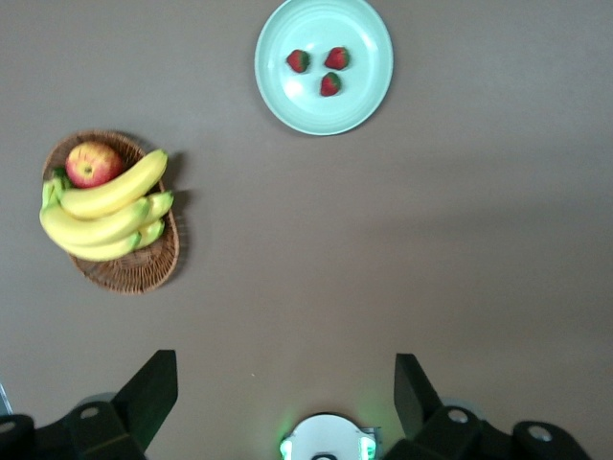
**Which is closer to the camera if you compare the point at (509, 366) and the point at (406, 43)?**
the point at (406, 43)

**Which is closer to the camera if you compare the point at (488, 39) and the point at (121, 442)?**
the point at (121, 442)

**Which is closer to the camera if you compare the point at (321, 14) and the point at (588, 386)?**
the point at (321, 14)

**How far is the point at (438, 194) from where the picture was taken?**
603 mm

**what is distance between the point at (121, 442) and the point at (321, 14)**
583 mm

